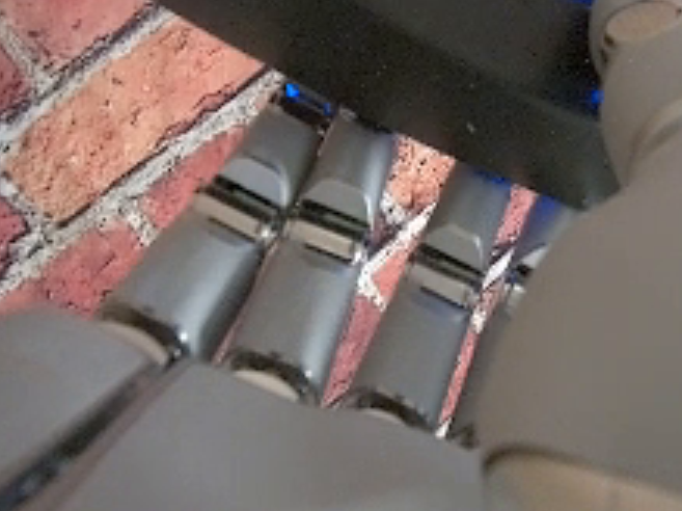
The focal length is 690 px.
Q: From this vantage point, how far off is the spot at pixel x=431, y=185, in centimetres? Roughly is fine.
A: I'd estimate 49 cm.
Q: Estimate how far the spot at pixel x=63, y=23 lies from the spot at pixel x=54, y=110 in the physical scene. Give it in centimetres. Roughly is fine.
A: Just about 5 cm.
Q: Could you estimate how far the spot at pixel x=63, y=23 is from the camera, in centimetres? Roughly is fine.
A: 45 cm, roughly.
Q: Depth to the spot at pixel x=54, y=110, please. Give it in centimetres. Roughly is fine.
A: The camera is 45 cm from the spot at pixel x=54, y=110.
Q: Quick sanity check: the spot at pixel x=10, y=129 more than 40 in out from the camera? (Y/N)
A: N
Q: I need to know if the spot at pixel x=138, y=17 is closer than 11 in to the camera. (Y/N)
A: N
